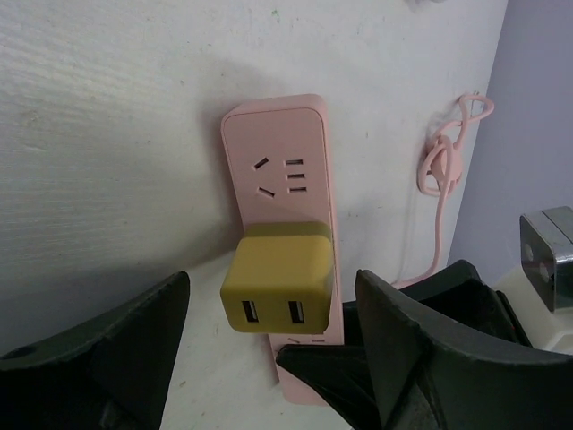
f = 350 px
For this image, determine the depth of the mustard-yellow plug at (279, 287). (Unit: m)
Around 0.127 meters

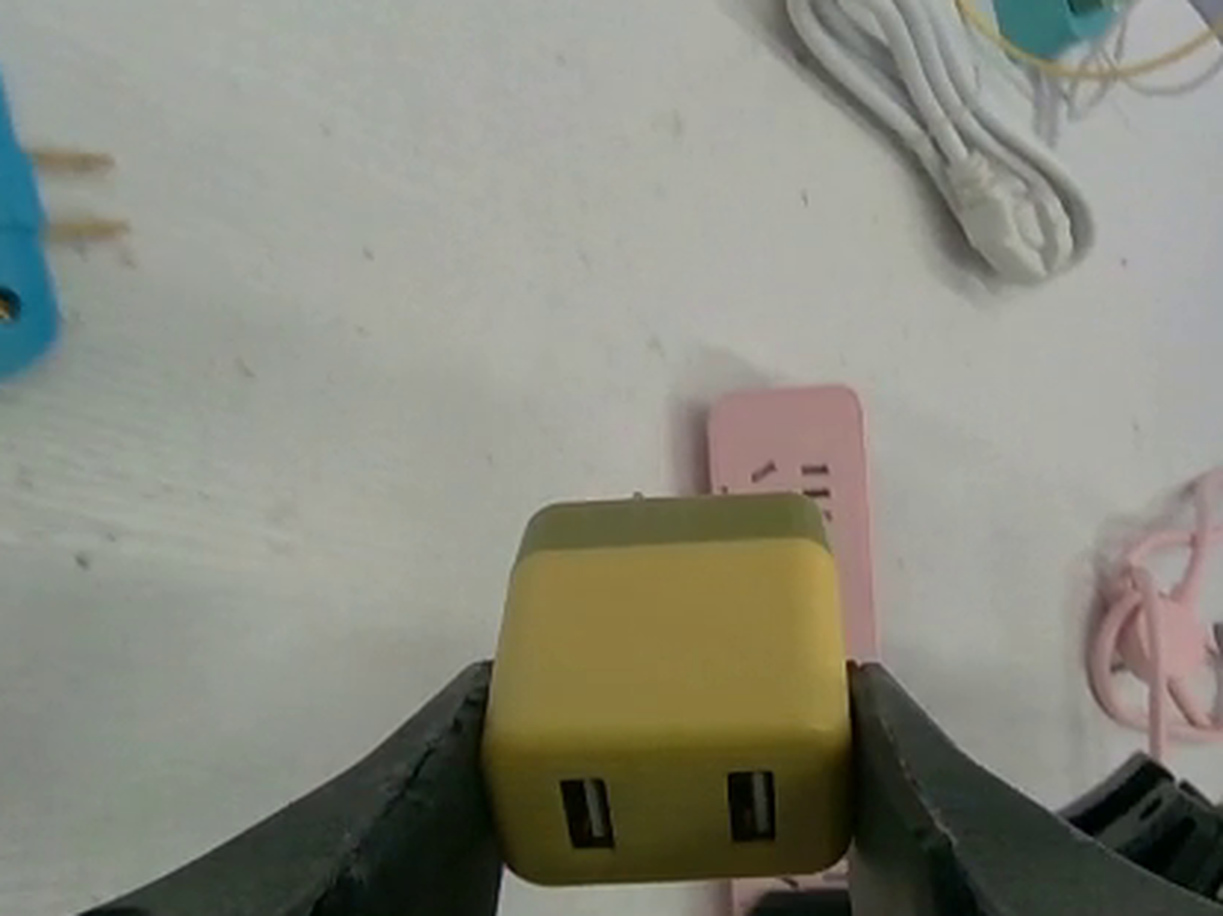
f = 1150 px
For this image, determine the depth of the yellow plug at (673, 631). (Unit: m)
Around 0.130 meters

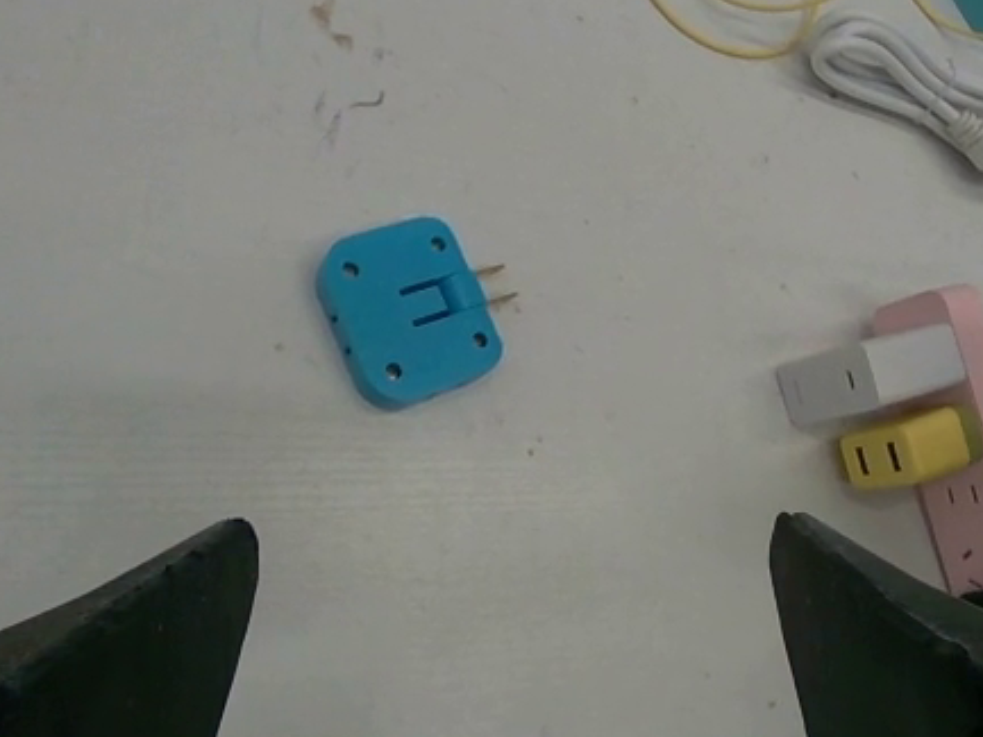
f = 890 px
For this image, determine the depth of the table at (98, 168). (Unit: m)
Around 0.300 meters

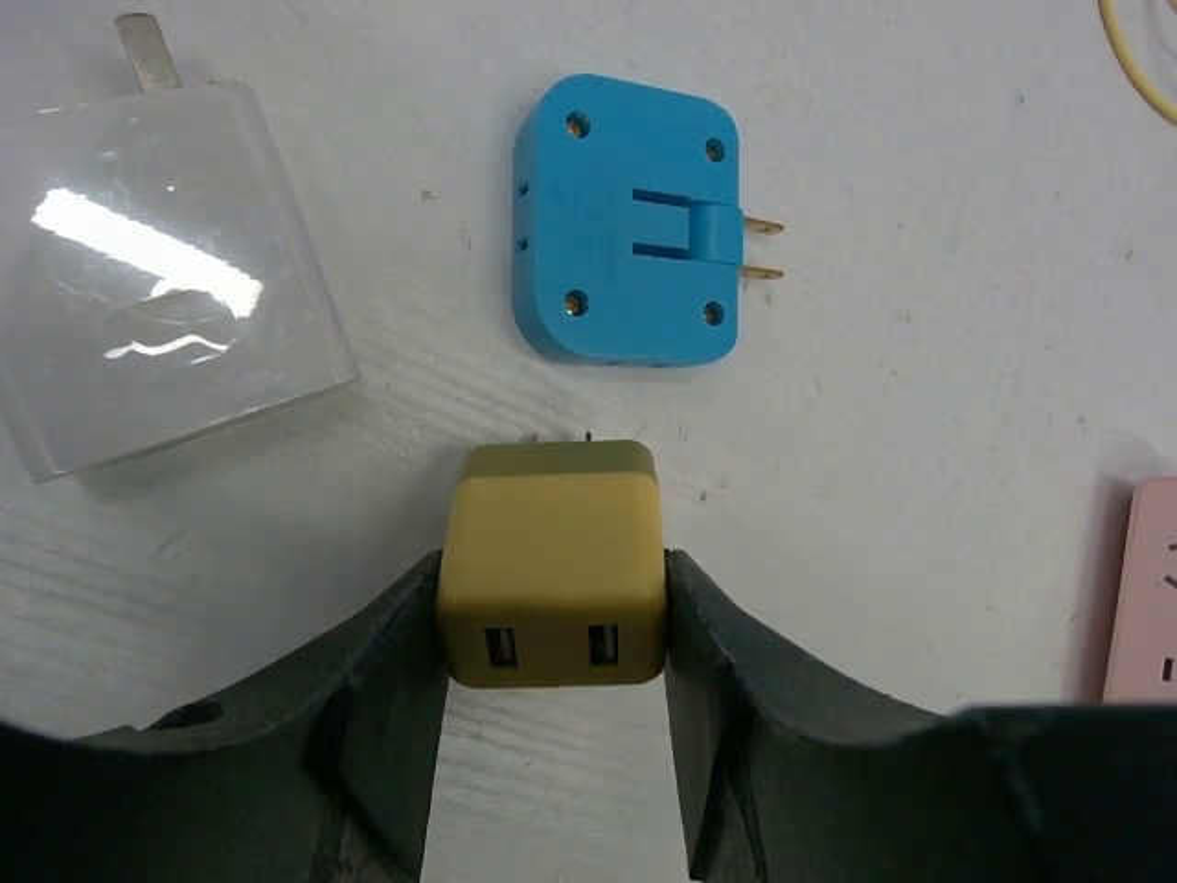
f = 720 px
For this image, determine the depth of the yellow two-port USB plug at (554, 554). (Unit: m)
Around 0.127 meters

